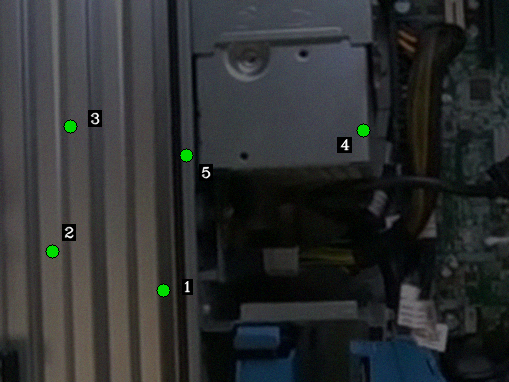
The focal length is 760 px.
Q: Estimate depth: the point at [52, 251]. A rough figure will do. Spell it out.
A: Forty-seven centimetres.
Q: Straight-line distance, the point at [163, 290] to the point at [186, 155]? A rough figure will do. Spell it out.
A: Nineteen centimetres.
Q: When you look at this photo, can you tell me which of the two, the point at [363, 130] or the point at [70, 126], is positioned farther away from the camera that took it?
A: The point at [70, 126].
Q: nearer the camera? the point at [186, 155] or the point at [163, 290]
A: The point at [186, 155].
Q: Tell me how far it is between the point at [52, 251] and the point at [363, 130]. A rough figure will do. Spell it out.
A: Twenty-six centimetres.
